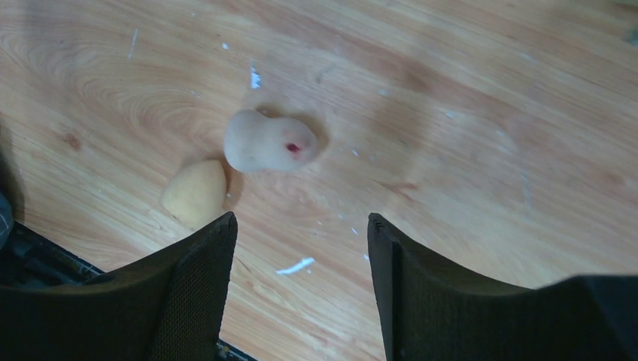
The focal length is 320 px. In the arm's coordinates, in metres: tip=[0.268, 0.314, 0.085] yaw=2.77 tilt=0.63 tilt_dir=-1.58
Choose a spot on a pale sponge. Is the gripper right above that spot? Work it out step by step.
Pale sponge: pixel (267, 143)
Going straight down, the gripper lands at: (334, 179)
Offset right in the picture ≈ -0.032 m
Offset up in the picture ≈ 0.029 m
Picture right, in the arm's axes = (cos(yaw), sin(yaw)) = (cos(2.77), sin(2.77)) = (-0.932, 0.363)
Picture up, in the arm's axes = (-sin(yaw), cos(yaw)) = (-0.363, -0.932)
Move = offset right × picture right + offset up × picture up = -0.032 × (-0.932, 0.363) + 0.029 × (-0.363, -0.932) = (0.019, -0.039) m
Goal = tip + move = (0.268, 0.314) + (0.019, -0.039) = (0.287, 0.275) m
Length of the move = √(0.019² + (-0.039)²) = 0.043 m
Lined up (within 0.02 m)? 0.043 ≥ 0.02, so no
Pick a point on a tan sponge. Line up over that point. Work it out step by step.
Tan sponge: pixel (195, 192)
Going straight down, the gripper lands at: (334, 179)
Offset right in the picture ≈ -0.084 m
Offset up in the picture ≈ -0.005 m
Picture right, in the arm's axes = (cos(yaw), sin(yaw)) = (cos(2.77), sin(2.77)) = (-0.932, 0.363)
Picture up, in the arm's axes = (-sin(yaw), cos(yaw)) = (-0.363, -0.932)
Move = offset right × picture right + offset up × picture up = -0.084 × (-0.932, 0.363) + (-0.005) × (-0.363, -0.932) = (0.080, -0.026) m
Goal = tip + move = (0.268, 0.314) + (0.080, -0.026) = (0.348, 0.288) m
Length of the move = √(0.080² + (-0.026)²) = 0.084 m
Lined up already (within 0.02 m)? 0.084 ≥ 0.02, so no
